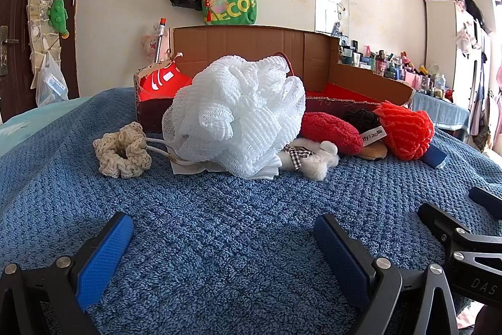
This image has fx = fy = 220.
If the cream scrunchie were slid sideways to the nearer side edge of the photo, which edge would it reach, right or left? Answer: Left
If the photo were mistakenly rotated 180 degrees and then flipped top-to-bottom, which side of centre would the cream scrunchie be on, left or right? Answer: Right
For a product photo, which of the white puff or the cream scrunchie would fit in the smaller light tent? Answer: The cream scrunchie
